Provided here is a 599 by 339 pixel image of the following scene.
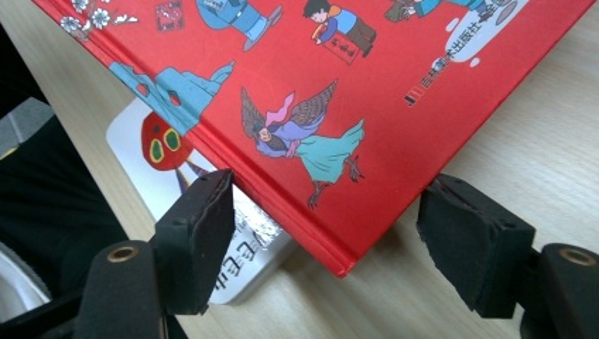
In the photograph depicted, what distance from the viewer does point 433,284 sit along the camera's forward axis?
108 millimetres

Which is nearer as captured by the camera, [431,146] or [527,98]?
[431,146]

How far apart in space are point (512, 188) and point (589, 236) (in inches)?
1.02

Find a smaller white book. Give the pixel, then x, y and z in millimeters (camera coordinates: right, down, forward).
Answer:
(180, 165), at (-57, -1, 148)

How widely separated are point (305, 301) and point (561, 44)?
151 mm

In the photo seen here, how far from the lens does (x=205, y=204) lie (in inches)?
2.91

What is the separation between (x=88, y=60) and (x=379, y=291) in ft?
0.833

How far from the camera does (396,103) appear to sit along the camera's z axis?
0.092 meters

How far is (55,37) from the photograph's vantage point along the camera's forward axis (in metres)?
0.255

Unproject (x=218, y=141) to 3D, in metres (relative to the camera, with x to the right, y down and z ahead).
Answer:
(-0.026, -0.009, 0.100)

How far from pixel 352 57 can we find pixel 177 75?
2.46 inches

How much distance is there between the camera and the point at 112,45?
121 mm

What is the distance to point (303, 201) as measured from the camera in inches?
3.65

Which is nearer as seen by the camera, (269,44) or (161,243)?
(161,243)

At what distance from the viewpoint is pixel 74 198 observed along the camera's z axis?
24.8 centimetres

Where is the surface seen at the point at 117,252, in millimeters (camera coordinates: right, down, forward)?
(-37, 17, 62)

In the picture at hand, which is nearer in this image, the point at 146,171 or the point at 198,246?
the point at 198,246

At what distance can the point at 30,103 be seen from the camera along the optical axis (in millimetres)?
1352
